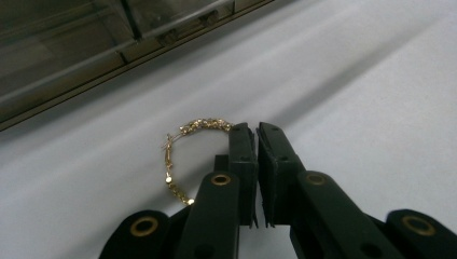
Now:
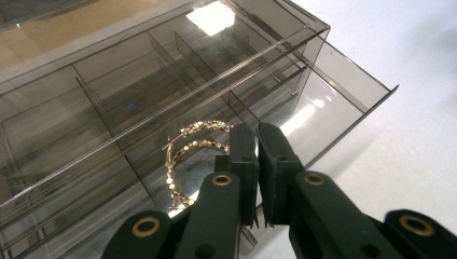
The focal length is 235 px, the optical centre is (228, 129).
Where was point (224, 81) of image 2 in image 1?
out of view
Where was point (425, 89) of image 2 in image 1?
out of view
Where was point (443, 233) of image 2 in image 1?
on the gripper
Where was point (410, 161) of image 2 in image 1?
out of view
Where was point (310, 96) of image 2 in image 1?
out of view
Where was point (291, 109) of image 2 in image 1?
out of view
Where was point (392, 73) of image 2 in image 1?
out of view
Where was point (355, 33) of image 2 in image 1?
out of view
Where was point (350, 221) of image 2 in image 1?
on the gripper
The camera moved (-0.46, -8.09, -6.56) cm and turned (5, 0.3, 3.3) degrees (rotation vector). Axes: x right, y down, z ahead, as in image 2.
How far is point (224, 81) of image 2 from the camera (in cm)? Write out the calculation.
In image 1: out of view, so can't triangulate
Depth ≈ 13.2 cm
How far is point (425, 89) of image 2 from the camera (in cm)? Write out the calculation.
In image 1: out of view, so can't triangulate
Depth ≈ 26.7 cm
